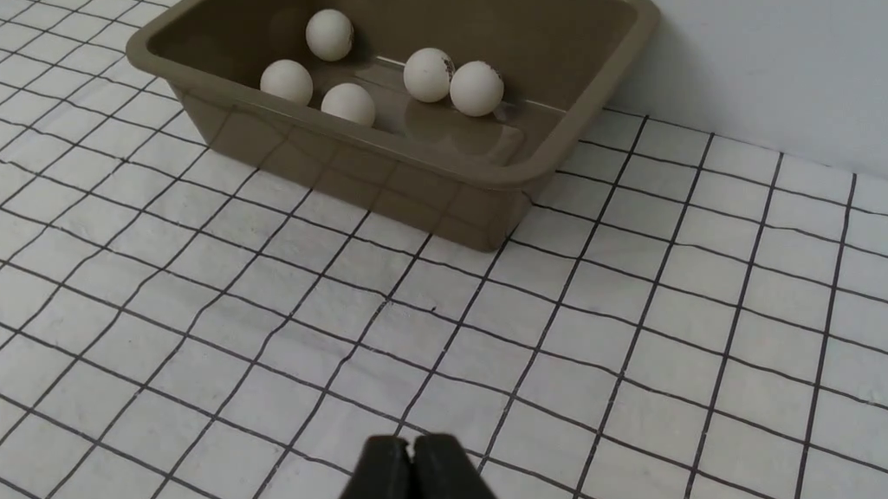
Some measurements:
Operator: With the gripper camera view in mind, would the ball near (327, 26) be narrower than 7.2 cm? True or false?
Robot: true
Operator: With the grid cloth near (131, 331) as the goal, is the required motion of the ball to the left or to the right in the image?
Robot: left
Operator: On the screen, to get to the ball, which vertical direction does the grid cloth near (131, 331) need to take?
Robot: up
